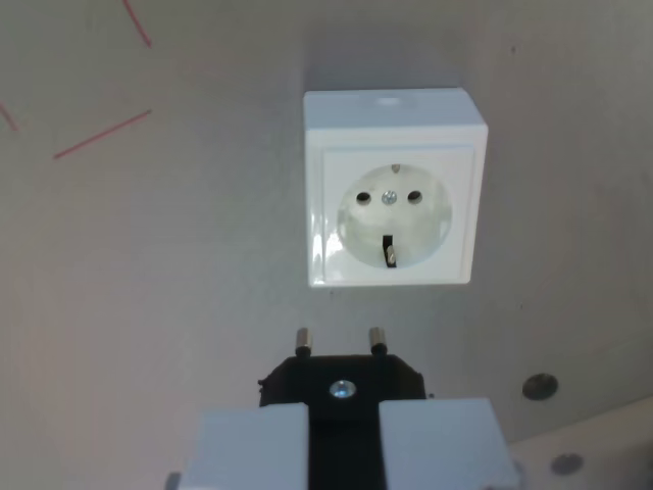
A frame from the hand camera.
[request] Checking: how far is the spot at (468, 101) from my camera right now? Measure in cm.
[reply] ~22.8 cm
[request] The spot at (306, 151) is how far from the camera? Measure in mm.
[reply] ~205 mm
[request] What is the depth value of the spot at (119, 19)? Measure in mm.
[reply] ~230 mm
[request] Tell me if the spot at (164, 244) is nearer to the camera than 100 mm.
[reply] no
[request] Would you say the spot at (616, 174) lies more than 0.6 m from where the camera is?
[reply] no
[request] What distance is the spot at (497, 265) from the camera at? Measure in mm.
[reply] ~283 mm
